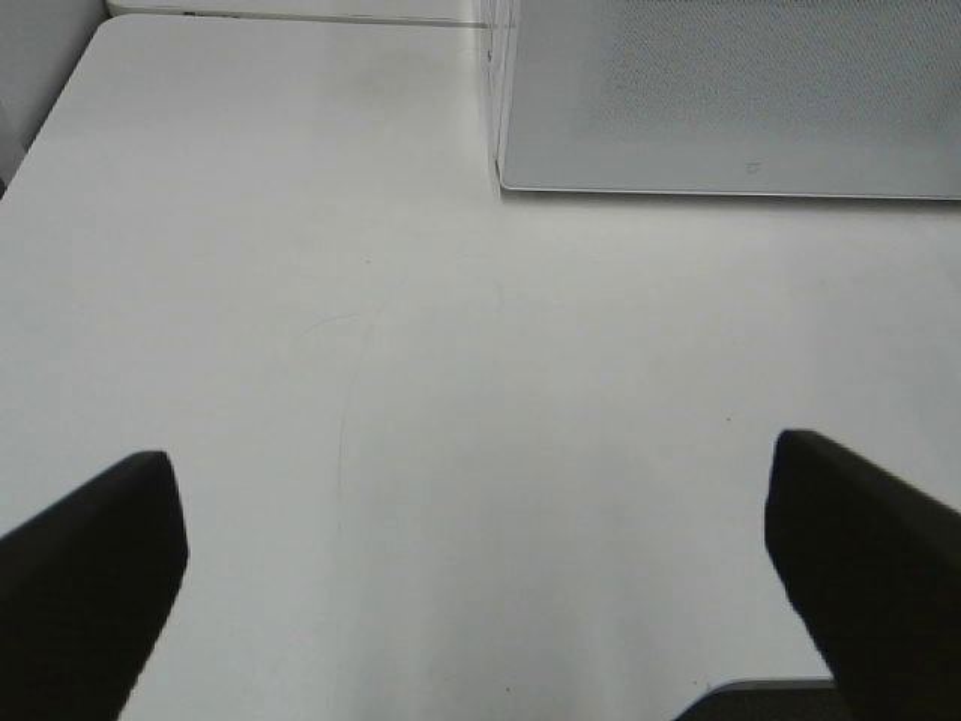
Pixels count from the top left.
The microwave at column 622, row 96 sits 406 mm from the gripper's fingertips.
